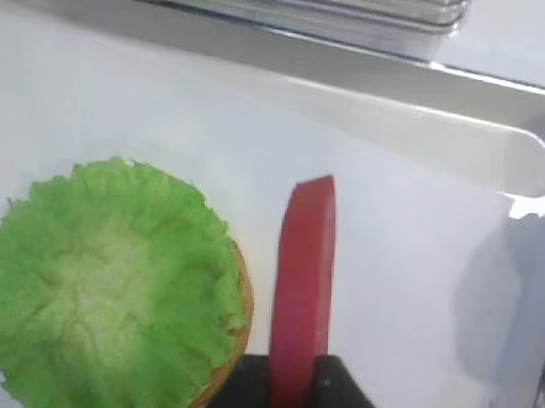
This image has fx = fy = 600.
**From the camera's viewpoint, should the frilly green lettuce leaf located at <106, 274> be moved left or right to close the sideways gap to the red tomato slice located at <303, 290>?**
right

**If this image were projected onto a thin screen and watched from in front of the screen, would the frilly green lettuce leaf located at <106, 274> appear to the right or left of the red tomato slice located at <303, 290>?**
left

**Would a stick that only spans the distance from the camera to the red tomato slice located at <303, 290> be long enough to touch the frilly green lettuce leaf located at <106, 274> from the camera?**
no

